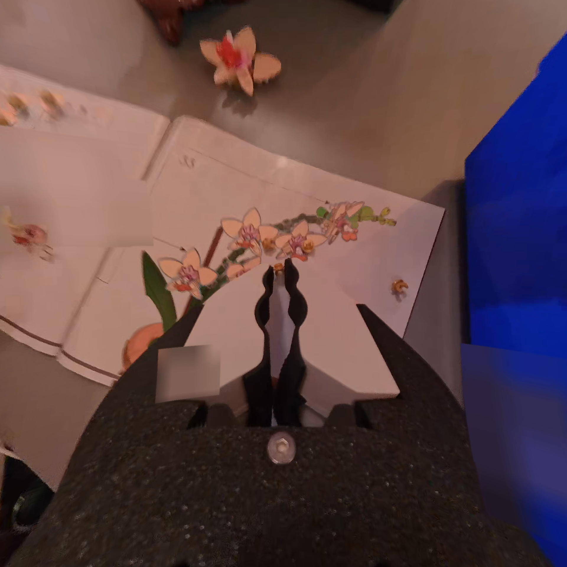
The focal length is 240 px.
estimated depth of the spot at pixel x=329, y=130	16.1 centimetres
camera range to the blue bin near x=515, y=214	9.8 centimetres
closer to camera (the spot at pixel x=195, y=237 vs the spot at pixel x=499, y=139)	The spot at pixel x=499, y=139
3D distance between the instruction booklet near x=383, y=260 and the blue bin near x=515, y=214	6.1 centimetres
